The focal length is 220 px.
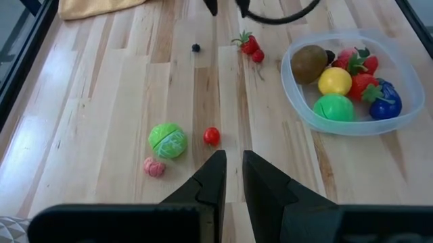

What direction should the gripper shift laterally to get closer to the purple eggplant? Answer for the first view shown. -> Right.
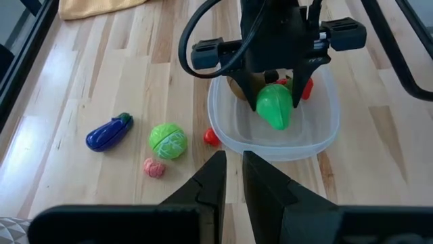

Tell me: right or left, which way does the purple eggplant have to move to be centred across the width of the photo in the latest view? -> Right.
